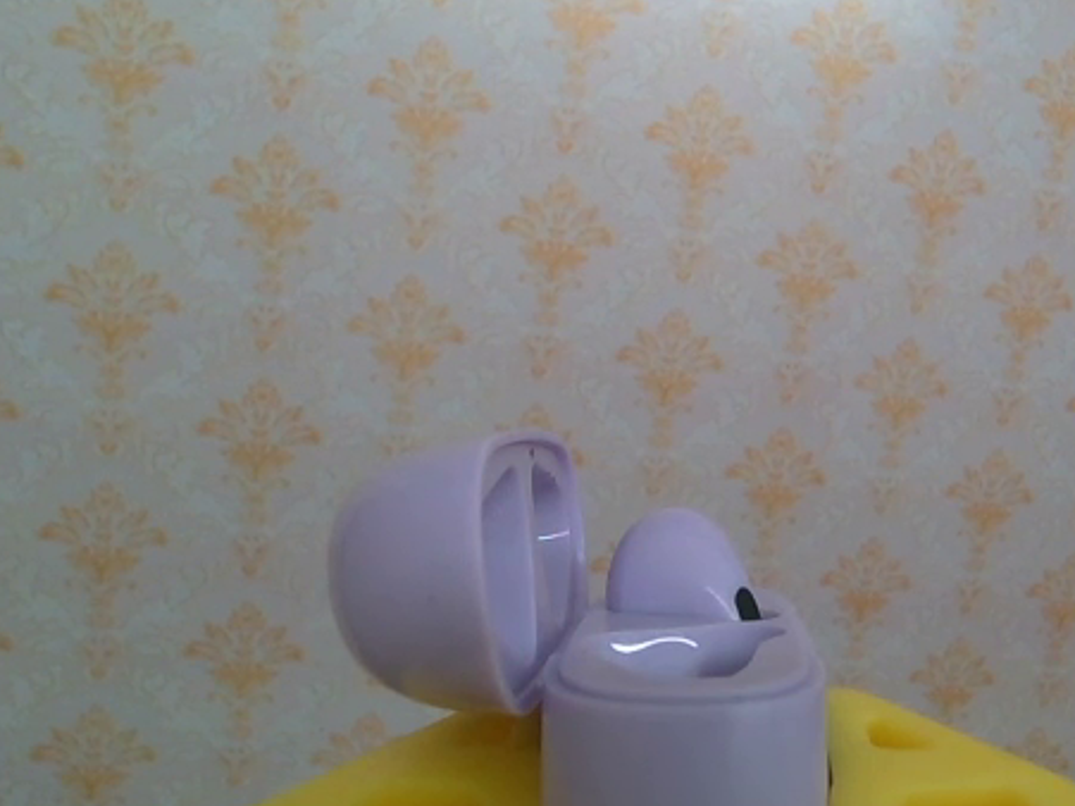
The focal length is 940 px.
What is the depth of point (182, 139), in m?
0.460
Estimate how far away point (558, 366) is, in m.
0.518
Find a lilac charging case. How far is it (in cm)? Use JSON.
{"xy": [680, 800], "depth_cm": 5.7}
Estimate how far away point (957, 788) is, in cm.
6.8
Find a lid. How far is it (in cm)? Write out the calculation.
Pixel: (439, 573)
Opposite edges: (448, 447), (467, 709)
Size in pixels = √((467 - 448)² + (709 - 447)²) = 263 px
Actual size ≈ 1.8 cm
Depth = focal length × actual size / size in pixels = 940 × 1.8 / 263 = 6.4 cm
